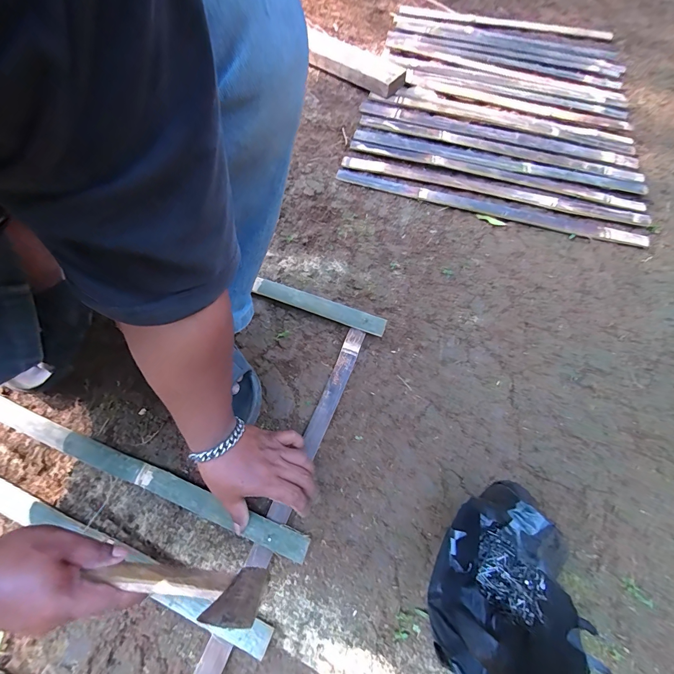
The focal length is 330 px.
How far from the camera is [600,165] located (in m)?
0.739

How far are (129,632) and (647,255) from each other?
1.046m

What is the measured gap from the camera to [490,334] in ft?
1.893

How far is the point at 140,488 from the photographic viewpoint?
0.450m

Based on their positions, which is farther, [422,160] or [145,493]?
[422,160]

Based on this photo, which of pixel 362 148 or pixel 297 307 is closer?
pixel 297 307

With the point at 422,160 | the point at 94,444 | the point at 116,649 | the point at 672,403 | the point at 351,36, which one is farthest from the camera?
the point at 351,36

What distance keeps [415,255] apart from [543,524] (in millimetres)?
492

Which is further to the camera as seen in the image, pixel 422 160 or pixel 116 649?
pixel 422 160

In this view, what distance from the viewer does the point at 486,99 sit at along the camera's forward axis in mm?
843

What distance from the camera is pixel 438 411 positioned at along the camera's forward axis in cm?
51.9

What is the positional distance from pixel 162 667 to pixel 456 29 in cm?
154.6

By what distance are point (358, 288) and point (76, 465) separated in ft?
1.673

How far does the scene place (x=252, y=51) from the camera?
8.35 inches

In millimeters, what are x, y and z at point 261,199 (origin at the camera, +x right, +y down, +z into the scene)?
(-72, -131, 313)

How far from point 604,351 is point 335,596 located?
586 mm

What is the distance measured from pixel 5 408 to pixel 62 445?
11.4 cm

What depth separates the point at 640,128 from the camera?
0.821 meters

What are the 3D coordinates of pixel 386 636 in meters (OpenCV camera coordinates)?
(0.061, 0.367, 0.402)

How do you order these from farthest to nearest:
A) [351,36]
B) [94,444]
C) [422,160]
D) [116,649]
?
1. [351,36]
2. [422,160]
3. [94,444]
4. [116,649]

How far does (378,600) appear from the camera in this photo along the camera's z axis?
41.4 centimetres

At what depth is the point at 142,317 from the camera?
214 millimetres

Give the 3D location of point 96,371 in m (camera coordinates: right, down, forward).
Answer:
(-0.377, 0.055, 0.515)
